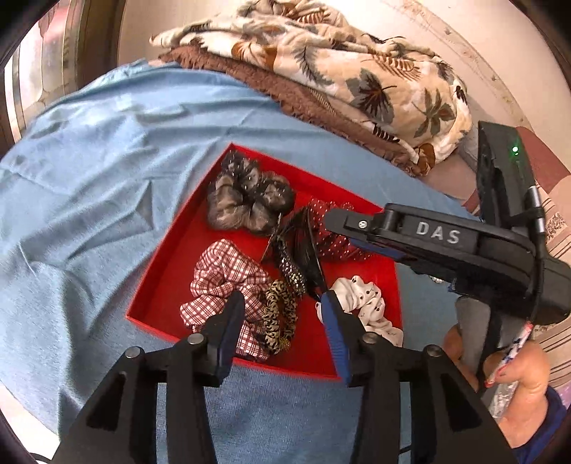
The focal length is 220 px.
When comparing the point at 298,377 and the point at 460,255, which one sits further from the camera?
the point at 298,377

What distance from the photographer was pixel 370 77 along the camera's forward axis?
372mm

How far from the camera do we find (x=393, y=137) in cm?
48.3

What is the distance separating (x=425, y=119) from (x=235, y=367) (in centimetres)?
63.7

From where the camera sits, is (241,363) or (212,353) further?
(241,363)

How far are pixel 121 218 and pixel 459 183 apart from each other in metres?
0.890

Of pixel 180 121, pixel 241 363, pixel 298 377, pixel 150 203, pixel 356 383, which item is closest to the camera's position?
pixel 356 383

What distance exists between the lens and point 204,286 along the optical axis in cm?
14.8

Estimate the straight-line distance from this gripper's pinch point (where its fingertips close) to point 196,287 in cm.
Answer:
6.4

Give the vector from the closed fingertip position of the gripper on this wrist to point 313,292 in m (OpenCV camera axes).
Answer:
(0.027, 0.014, 0.066)

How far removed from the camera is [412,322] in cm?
24.5

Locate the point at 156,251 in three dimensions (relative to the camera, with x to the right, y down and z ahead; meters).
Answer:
(-0.096, 0.009, 0.146)

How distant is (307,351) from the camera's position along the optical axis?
177 mm

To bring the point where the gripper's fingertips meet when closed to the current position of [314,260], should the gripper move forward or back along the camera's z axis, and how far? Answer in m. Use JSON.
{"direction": "forward", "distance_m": 0.061}

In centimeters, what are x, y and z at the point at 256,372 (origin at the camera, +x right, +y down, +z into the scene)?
(-2.2, 10.9, 15.5)

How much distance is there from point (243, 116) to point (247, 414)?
463 mm

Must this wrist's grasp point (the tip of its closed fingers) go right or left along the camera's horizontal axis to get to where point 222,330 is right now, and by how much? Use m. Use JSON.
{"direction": "left", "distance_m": 0.025}

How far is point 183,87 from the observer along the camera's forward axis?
377 mm

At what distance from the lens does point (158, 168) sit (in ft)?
0.773

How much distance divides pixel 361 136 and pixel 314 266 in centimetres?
44.6

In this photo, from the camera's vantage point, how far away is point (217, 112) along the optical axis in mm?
362

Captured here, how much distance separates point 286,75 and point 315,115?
12.3cm

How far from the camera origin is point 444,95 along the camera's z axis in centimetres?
37.4

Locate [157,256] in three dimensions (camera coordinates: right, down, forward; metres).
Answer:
(-0.097, 0.013, 0.149)

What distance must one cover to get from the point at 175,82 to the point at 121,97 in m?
0.135

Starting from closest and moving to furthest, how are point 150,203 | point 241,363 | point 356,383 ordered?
point 356,383 → point 241,363 → point 150,203

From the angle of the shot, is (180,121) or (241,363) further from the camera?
(180,121)
